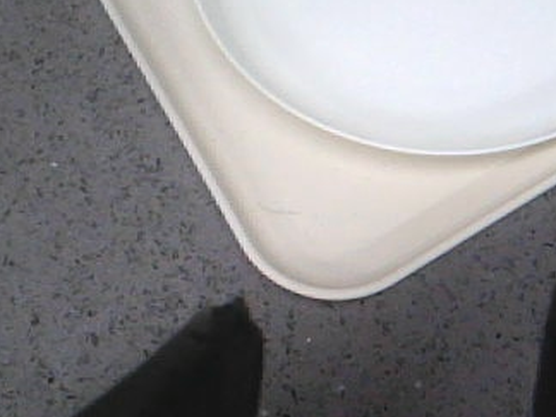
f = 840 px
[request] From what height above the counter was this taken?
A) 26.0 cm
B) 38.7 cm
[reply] A) 26.0 cm
